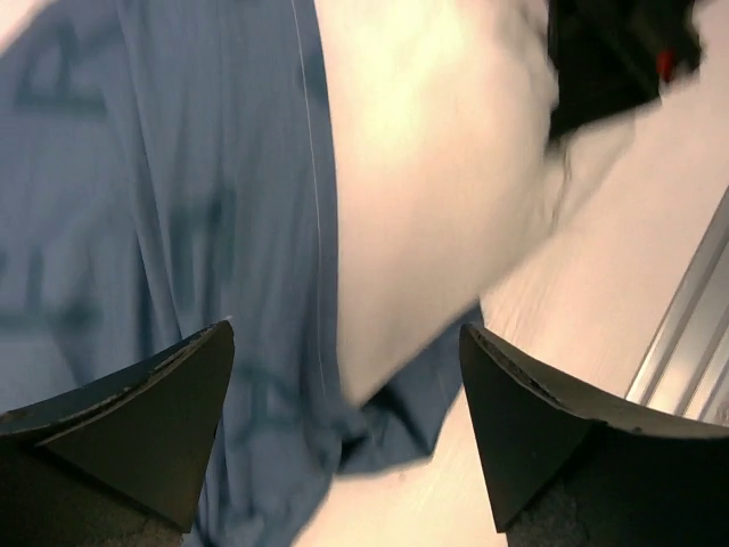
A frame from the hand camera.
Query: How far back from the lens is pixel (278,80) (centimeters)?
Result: 17.8 cm
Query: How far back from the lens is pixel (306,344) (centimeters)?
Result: 21.6 cm
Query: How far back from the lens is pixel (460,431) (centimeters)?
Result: 37.9 cm
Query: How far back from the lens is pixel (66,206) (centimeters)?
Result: 18.1 cm
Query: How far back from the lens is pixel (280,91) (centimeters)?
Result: 17.9 cm
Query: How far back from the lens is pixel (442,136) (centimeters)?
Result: 20.2 cm
